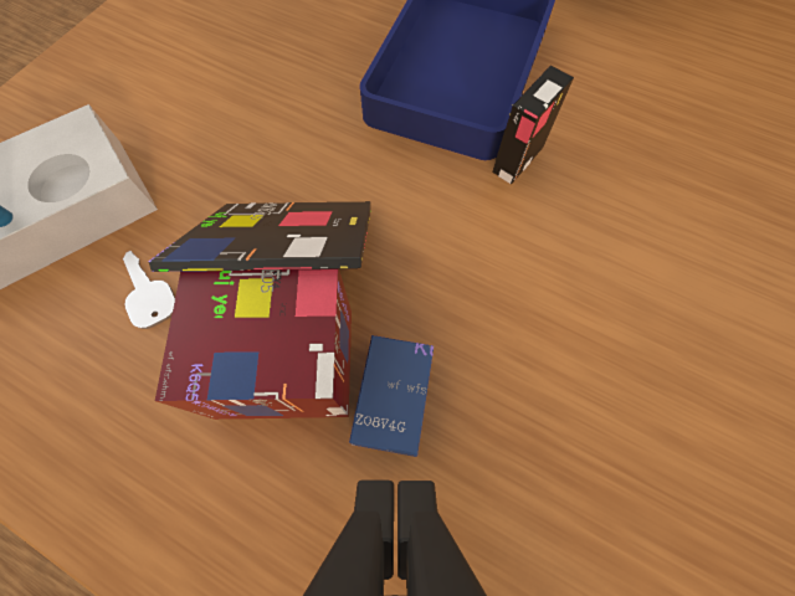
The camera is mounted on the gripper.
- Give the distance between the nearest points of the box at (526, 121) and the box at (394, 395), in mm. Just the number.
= 126
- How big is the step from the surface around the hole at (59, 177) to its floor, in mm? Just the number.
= 9
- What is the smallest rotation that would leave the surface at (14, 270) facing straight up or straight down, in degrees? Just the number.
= 90
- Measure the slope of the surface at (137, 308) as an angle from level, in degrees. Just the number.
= 0
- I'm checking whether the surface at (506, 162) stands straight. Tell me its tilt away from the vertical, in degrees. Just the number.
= 0
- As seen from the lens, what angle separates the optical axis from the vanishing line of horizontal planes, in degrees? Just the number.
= 67
